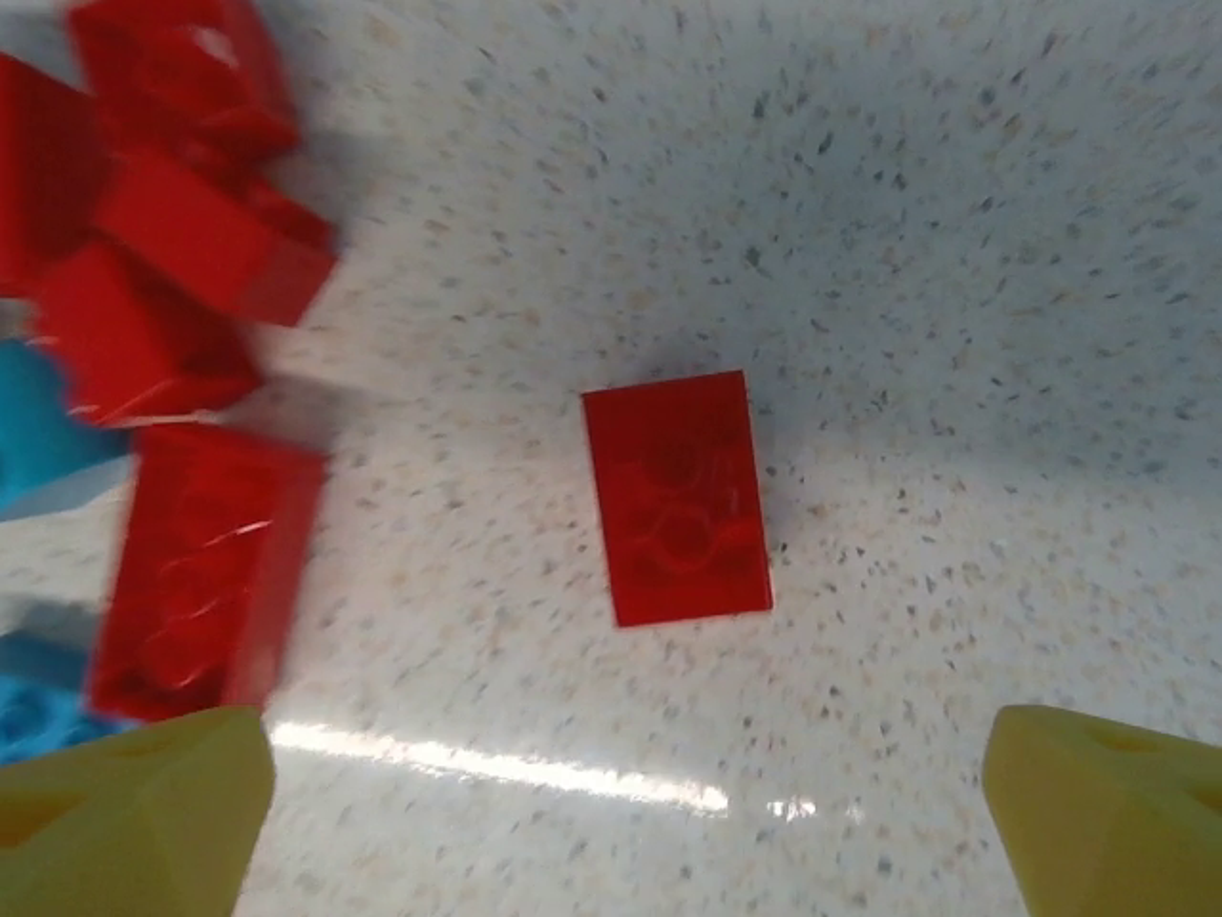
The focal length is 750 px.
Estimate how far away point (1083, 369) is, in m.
0.161
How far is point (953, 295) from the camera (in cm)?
16.2
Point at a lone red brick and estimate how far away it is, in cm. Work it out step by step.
Position in the image: (676, 499)
Edge pixels: (662, 380), (695, 617)
Size in the image = √((695 - 662)² + (617 - 380)²) = 239 px
Real size ≈ 4.7 cm
Distance from the camera = focal length · real size / size in the image = 750 · 4.7 / 239 = 14.7 cm
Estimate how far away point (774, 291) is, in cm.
16.4
